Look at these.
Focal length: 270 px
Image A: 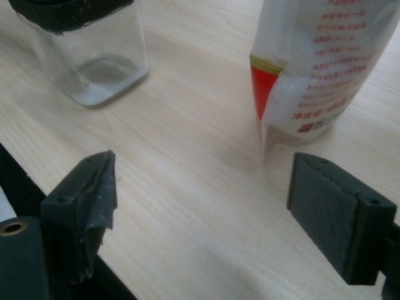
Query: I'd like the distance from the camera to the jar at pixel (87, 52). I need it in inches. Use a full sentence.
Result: The depth of the jar at pixel (87, 52) is 7.2 in.
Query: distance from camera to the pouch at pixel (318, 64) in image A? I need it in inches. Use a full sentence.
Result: The camera sees the pouch at pixel (318, 64) in image A at a depth of 5.2 in.
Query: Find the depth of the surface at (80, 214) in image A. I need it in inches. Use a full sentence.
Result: Seen from the camera, the surface at (80, 214) in image A lies at a depth of 2.6 in.
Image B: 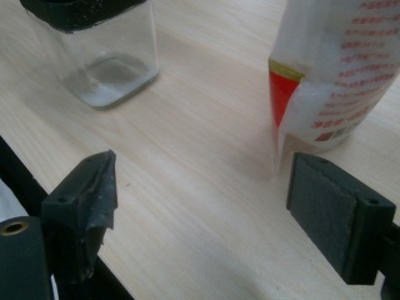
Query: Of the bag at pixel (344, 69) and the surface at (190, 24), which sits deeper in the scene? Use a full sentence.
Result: Of the pair the bag at pixel (344, 69) and the surface at (190, 24), the one farther out is the surface at (190, 24).
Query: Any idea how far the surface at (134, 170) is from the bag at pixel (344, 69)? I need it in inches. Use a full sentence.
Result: The distance of the surface at (134, 170) from the bag at pixel (344, 69) is about 5.0 in.
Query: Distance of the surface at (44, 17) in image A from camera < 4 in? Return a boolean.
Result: false
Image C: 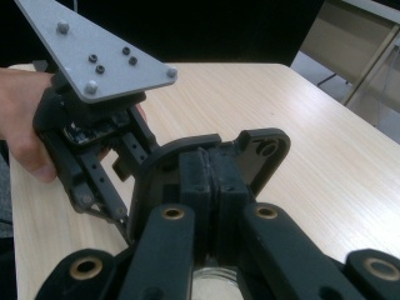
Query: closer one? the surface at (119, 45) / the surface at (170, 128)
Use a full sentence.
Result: Comparing the surface at (119, 45) with the surface at (170, 128), the nearer to the camera is the surface at (119, 45).
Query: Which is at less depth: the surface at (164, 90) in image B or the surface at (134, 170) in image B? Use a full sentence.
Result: Looking at the surface at (164, 90) in image B and the surface at (134, 170) in image B, what sits nearer the lens is the surface at (134, 170) in image B.
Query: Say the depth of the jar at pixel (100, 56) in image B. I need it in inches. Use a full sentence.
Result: The distance between the camera and the jar at pixel (100, 56) in image B comes out to 7.1 in.
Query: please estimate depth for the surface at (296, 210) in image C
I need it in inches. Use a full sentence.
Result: The surface at (296, 210) in image C has a depth from the camera of 12.7 in.
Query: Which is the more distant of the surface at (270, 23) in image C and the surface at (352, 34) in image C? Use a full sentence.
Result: Ranking the surface at (270, 23) in image C and the surface at (352, 34) in image C by depth, the farther comes out as the surface at (352, 34) in image C.
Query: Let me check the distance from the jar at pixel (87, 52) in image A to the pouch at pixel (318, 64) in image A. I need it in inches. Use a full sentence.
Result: The jar at pixel (87, 52) in image A and the pouch at pixel (318, 64) in image A are 5.7 in apart.
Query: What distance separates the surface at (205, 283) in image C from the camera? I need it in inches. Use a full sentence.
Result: Looking through the camera, the surface at (205, 283) in image C is about 9.1 in away.
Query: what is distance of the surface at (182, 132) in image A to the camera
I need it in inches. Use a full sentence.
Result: Measured from the camera, the surface at (182, 132) in image A is 7.9 in away.
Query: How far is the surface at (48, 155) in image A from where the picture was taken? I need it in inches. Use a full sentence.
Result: Looking through the camera, the surface at (48, 155) in image A is about 7.3 in away.
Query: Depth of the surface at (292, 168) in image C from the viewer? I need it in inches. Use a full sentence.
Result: The surface at (292, 168) in image C is at a depth of 15.0 in.
